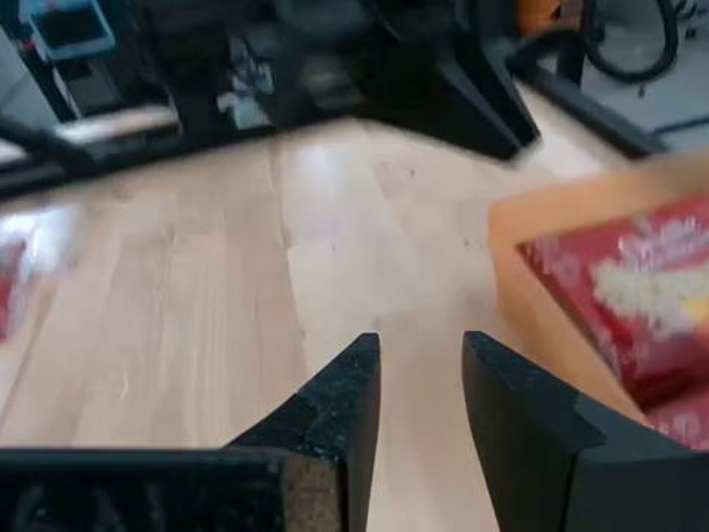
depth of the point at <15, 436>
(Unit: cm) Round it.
Roughly 29 centimetres from the viewpoint.
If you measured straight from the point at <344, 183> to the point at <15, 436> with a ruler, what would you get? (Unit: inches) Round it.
~12 inches
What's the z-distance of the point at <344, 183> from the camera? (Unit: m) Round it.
0.44 metres.
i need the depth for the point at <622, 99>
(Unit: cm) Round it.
I'd estimate 220 centimetres.
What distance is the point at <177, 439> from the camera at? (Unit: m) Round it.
Maybe 0.27 metres.
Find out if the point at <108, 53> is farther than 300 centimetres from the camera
no
